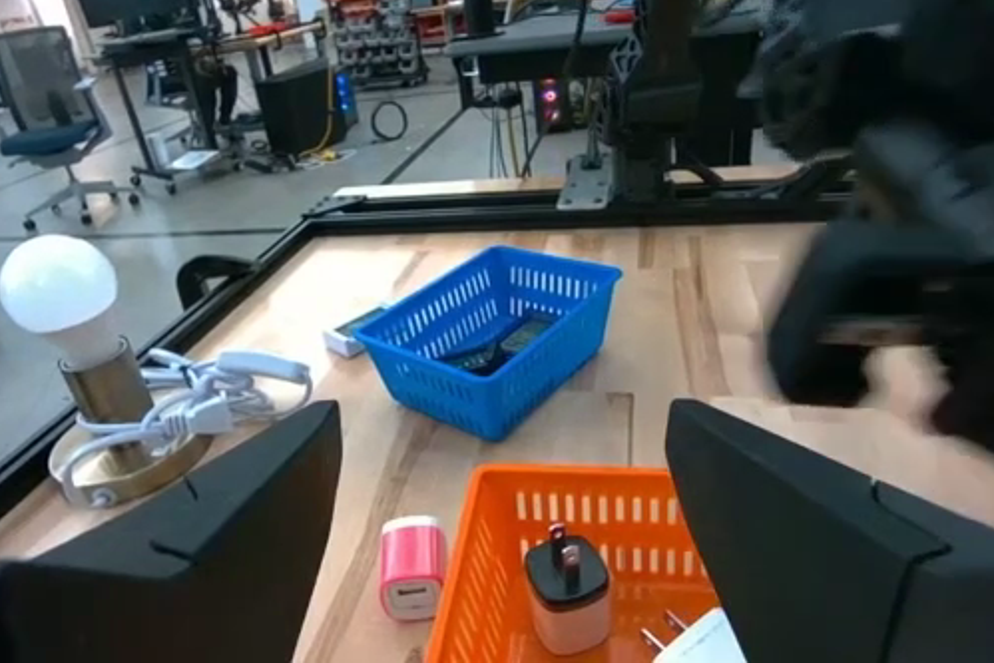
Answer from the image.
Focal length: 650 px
> Which direction, left or right, should a viewer glance to move from the white bulb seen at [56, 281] over to the pink charger in this picture?
right
> Which way, leftward or rightward in the camera's view, must the pink charger be slid to knock into the white bulb?
leftward
> If y coordinates were measured upward from the bottom edge of the photo, which of the pink charger or the white bulb would have the smaller y?
the pink charger
